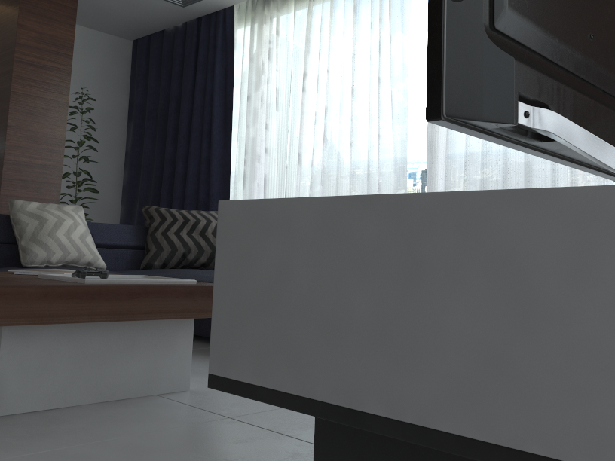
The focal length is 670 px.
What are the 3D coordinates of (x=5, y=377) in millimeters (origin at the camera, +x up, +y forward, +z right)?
(-382, 1757, -790)

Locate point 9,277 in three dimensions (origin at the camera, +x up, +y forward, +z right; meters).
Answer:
(-0.15, 2.05, -0.92)

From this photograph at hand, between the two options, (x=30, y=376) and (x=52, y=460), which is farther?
(x=30, y=376)

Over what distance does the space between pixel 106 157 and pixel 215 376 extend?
605 centimetres

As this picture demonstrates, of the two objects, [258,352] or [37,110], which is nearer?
[258,352]

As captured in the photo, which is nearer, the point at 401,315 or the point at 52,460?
the point at 401,315

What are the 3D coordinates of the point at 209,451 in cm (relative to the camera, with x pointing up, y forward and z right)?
(-50, 155, -22)

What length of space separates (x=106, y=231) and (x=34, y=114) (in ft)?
4.15

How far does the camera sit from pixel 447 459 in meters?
0.73

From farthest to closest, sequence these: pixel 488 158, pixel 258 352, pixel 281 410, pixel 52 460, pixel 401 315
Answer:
1. pixel 488 158
2. pixel 281 410
3. pixel 52 460
4. pixel 258 352
5. pixel 401 315

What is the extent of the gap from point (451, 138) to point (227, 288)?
3525 millimetres

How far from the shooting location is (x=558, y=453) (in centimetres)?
48

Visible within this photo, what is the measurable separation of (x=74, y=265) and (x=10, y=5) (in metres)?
2.37

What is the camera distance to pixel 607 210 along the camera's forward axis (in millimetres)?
460

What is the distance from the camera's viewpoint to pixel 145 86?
6430mm

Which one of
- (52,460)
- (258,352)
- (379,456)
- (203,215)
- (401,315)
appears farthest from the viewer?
(203,215)

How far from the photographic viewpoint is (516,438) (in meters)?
0.50

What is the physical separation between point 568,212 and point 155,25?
6.16m

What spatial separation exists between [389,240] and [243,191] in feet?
15.9

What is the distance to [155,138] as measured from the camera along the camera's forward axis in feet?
20.5

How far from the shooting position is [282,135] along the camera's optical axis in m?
5.19

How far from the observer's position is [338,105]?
483cm

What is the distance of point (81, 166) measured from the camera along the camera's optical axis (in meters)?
6.22
